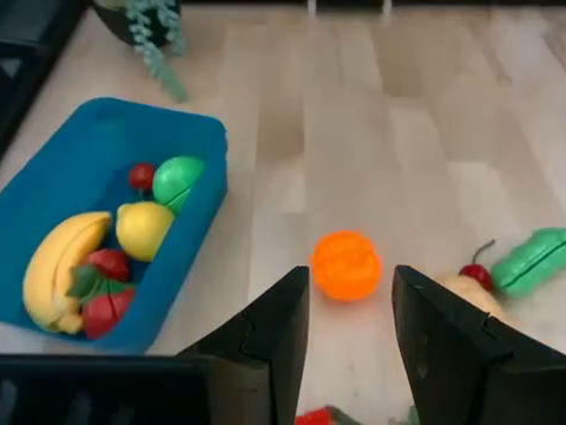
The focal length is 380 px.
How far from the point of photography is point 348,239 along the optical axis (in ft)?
0.894

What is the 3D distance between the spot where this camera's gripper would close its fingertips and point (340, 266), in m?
0.155

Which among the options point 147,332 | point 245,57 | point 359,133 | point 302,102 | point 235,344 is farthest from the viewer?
point 245,57

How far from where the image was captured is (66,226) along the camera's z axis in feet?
0.977

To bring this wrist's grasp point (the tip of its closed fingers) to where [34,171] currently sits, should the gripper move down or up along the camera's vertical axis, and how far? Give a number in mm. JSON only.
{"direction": "up", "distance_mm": 50}

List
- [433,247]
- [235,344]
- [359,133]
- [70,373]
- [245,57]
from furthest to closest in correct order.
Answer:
[245,57], [359,133], [433,247], [235,344], [70,373]

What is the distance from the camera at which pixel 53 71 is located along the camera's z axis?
467mm

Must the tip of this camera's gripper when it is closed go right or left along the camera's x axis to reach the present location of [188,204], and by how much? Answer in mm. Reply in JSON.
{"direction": "left", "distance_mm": 83}

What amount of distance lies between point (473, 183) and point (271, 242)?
0.198 meters

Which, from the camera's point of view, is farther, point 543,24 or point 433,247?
point 543,24

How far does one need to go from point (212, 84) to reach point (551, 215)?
1.226ft

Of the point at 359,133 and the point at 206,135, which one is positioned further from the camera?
the point at 359,133

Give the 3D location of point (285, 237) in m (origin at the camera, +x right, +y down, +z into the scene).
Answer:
(0.003, 0.021, 0.321)

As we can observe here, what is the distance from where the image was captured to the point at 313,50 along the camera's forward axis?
480 mm

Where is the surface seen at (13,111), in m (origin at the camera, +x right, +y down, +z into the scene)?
(-0.268, -0.101, 0.405)

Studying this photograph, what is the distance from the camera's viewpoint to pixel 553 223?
1.035 feet

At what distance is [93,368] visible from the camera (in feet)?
0.119

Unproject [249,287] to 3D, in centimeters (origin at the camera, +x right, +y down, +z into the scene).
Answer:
(-2.5, 5.7, 29.6)

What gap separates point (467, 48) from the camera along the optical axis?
1.552 ft

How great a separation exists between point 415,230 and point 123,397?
31.0 centimetres

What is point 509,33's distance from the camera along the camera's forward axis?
49.3 cm

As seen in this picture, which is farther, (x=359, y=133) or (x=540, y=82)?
(x=540, y=82)

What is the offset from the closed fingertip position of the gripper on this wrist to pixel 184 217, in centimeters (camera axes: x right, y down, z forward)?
(-8.6, -1.7, 15.7)

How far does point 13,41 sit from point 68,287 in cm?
32.8

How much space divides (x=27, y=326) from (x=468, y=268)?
0.312m

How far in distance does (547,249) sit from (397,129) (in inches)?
7.30

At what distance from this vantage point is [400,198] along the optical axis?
33.9 centimetres
